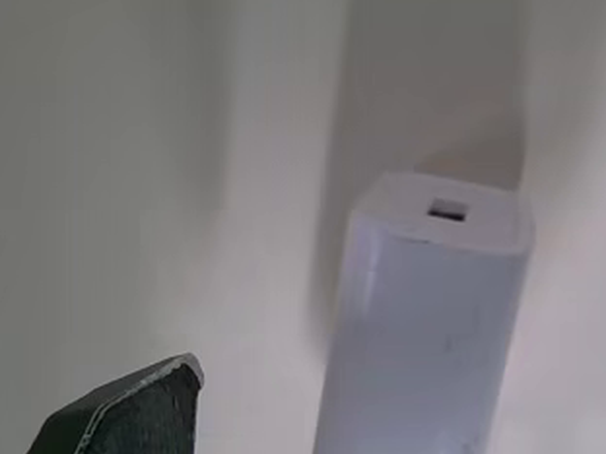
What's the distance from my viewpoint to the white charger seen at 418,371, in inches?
3.7
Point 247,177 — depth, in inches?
5.1
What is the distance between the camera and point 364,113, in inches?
4.8
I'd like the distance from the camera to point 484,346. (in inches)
3.6
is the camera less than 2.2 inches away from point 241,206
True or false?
false
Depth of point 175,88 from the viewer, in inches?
5.0
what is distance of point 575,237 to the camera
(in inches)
4.6
